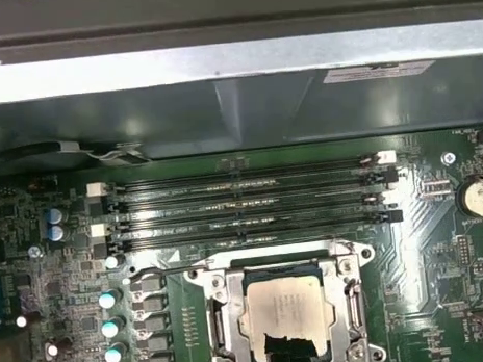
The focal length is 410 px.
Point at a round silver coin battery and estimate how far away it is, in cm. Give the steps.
Location: (479, 195)
Opposite edges: (480, 179), (480, 216)
Span in the image = 216 − 179 = 37 px
Real span ≈ 2.0 cm
Depth = focal length × real span / span in the image = 410 × 2.0 / 37 = 22.2 cm
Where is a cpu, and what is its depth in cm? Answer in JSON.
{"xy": [287, 306], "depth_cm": 21.6}
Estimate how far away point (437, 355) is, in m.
0.226
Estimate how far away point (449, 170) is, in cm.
22.9
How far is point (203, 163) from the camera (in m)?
0.224
